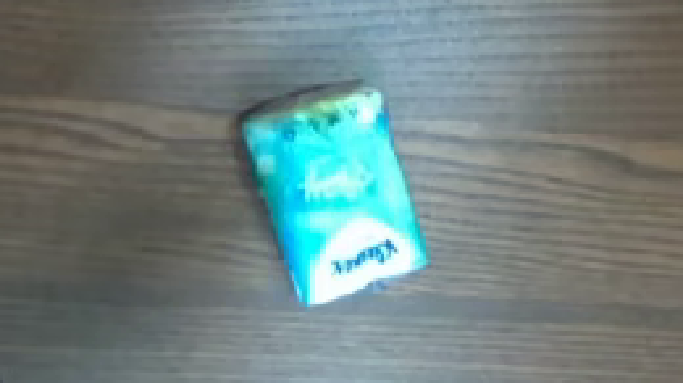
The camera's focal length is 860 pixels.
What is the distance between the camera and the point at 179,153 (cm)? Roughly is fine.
Roughly 34 cm.
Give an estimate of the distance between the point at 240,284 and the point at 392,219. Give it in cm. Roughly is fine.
7 cm or so.
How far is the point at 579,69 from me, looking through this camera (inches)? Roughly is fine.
Around 14 in.
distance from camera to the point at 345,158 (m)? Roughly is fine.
0.31 m, roughly.
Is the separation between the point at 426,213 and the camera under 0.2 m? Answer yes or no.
no
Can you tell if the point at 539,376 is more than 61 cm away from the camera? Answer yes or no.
no
